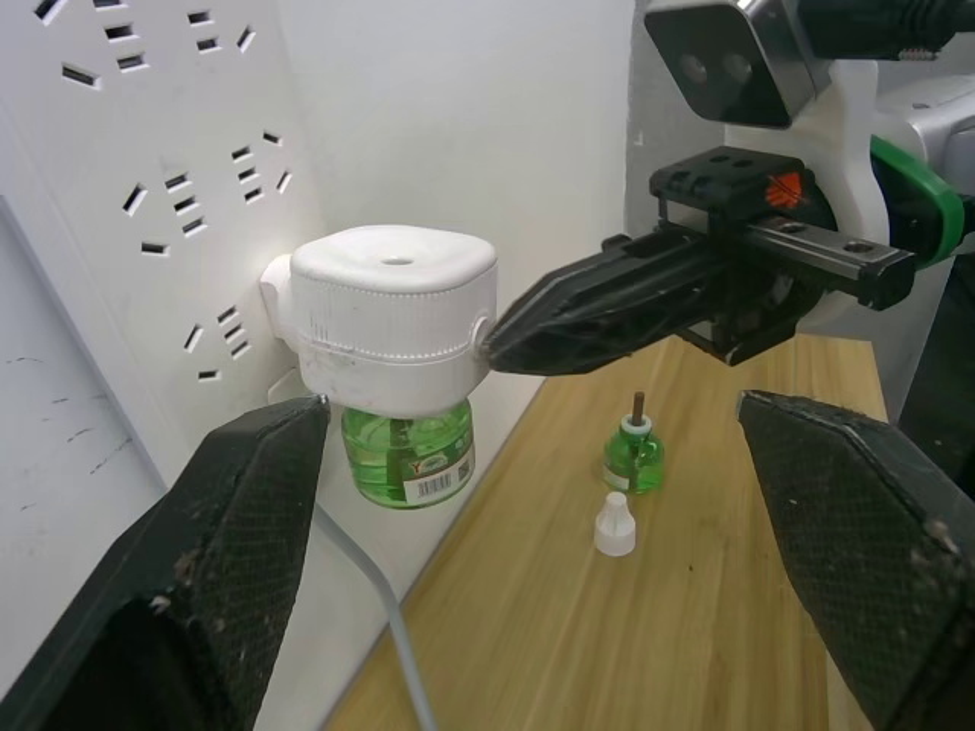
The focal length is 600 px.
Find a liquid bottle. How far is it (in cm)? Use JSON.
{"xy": [632, 454], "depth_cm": 41.3}
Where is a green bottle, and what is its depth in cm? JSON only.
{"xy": [409, 451], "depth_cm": 18.6}
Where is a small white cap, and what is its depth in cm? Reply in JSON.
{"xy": [613, 526], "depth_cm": 37.2}
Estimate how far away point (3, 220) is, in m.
0.135
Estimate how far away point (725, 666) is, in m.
0.317
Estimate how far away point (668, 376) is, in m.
0.531
